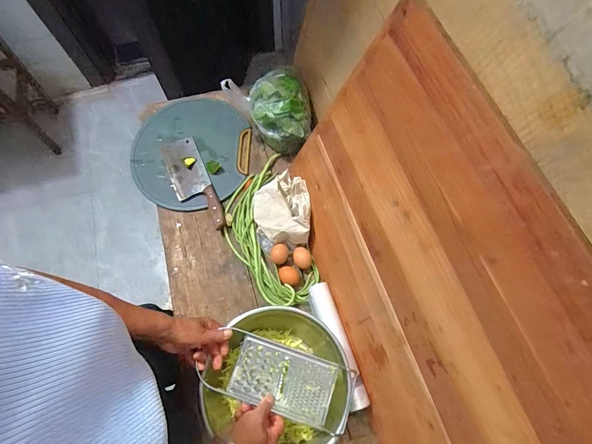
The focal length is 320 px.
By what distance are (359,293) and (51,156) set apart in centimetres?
168.2

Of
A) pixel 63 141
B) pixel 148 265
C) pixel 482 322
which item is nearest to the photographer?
pixel 482 322

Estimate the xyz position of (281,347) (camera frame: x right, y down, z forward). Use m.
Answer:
(-0.026, 0.230, 0.583)

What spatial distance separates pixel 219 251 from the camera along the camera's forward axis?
2.555 ft

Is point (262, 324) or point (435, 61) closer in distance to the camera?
point (435, 61)

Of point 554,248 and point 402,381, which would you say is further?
point 402,381

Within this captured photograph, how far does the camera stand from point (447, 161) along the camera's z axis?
446 millimetres

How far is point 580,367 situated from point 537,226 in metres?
0.15

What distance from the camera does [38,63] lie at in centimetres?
150.3

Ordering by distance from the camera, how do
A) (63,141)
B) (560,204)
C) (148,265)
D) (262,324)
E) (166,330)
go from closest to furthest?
(560,204)
(166,330)
(262,324)
(148,265)
(63,141)

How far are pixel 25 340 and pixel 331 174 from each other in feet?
1.80

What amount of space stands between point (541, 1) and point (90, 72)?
173.4cm

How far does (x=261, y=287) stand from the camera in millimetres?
744

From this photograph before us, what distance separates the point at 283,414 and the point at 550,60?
0.62m

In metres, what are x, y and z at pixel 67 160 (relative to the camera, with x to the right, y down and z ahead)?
(-1.114, -0.299, 1.552)

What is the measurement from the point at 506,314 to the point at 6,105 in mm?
1990

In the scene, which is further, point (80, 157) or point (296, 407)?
point (80, 157)

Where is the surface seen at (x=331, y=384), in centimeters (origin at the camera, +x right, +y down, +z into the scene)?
(6.3, 29.0, 56.8)

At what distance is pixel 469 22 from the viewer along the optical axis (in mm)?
415

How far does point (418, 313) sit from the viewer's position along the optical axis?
507 mm

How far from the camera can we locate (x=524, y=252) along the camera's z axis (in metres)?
0.37

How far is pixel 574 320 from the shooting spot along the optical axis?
33.4cm

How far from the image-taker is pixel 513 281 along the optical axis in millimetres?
379
